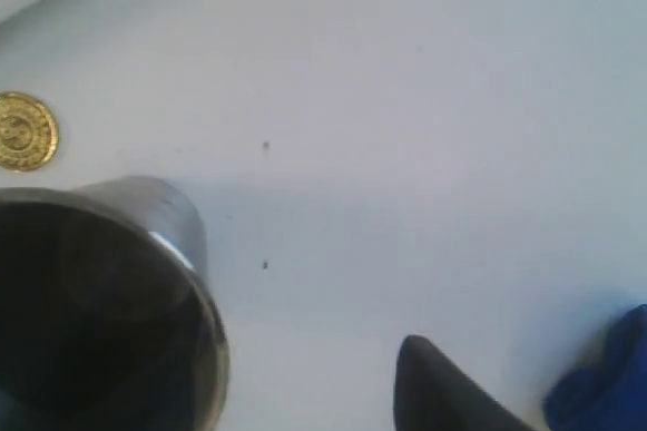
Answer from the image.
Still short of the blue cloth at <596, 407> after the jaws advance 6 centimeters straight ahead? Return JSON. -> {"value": true}
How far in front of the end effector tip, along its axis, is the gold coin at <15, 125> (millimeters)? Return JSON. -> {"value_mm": 140}
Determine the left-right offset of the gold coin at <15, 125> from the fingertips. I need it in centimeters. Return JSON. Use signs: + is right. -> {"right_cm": -11.7}
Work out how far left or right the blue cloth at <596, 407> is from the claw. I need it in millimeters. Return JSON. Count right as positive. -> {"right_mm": 144}
